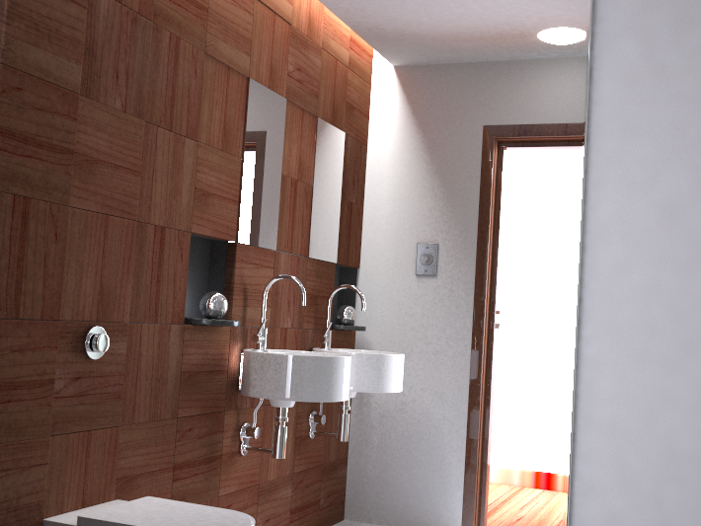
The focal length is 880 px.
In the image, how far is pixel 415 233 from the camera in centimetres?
174

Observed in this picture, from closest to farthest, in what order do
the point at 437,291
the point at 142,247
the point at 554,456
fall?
the point at 554,456, the point at 437,291, the point at 142,247

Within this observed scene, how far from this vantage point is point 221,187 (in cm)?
192

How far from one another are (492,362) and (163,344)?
74 cm

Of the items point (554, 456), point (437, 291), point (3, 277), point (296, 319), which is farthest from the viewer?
point (3, 277)

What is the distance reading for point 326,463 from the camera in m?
1.77

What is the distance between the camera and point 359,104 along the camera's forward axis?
1.81 metres

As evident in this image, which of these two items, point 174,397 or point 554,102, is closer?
point 554,102

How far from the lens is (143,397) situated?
1.95 metres

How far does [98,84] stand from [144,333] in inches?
23.8

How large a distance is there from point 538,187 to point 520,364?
335 millimetres

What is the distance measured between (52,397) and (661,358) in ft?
4.42

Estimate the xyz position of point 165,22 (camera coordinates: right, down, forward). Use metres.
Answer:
(-0.42, -0.55, 2.01)

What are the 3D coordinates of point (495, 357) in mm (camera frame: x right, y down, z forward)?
(275, 180, 1659)

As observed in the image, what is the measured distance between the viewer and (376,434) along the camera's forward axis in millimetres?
1737

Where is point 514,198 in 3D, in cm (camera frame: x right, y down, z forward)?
(31, -12, 167)

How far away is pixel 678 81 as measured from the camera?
5.23 ft

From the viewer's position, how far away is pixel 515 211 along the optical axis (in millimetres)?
1668

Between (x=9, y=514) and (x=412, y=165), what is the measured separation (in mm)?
1253

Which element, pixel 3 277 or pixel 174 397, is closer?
pixel 174 397

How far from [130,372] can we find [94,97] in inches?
25.8

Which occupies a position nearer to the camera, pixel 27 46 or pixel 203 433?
pixel 203 433

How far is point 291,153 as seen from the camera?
1861 mm
